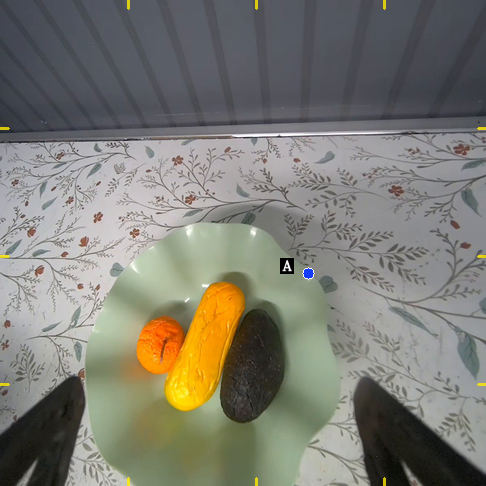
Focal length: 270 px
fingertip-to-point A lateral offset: Right: 80 mm.
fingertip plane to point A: 140 mm.
